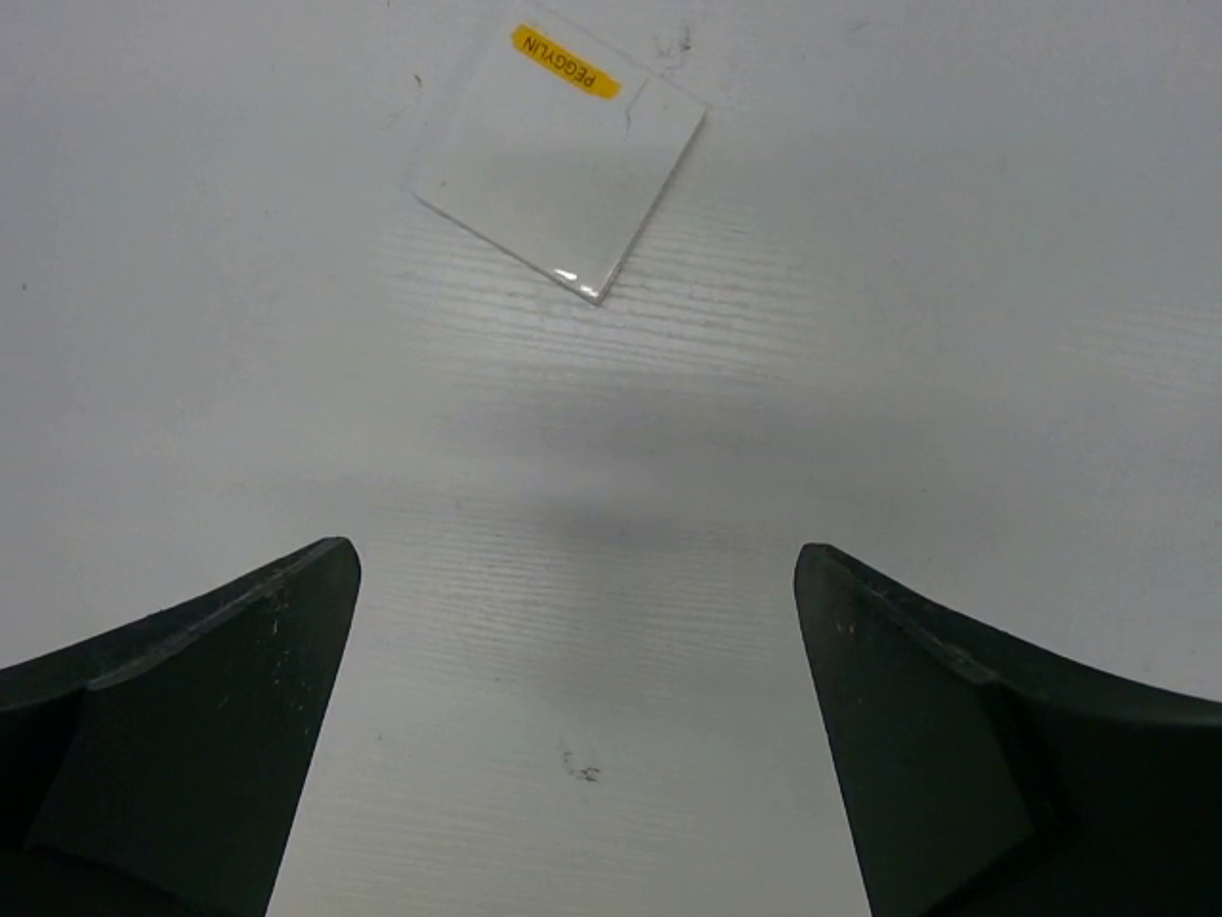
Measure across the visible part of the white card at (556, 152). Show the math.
Real size ≈ 7.8 cm
Endpoints: (500, 247), (616, 52)
Size in pixels = sqrt((616 - 500)^2 + (247 - 52)^2) = 227 px
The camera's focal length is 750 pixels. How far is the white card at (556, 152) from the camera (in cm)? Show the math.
Distance from the camera = focal length * real size / size in pixels = 750 * 7.8 / 227 = 25.8 cm
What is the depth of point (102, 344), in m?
0.281
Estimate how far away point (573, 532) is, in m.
0.283
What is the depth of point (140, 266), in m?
0.277
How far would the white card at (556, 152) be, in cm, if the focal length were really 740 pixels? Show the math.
Distance from the camera = focal length * real size / size in pixels = 740 * 7.8 / 227 = 25.4 cm
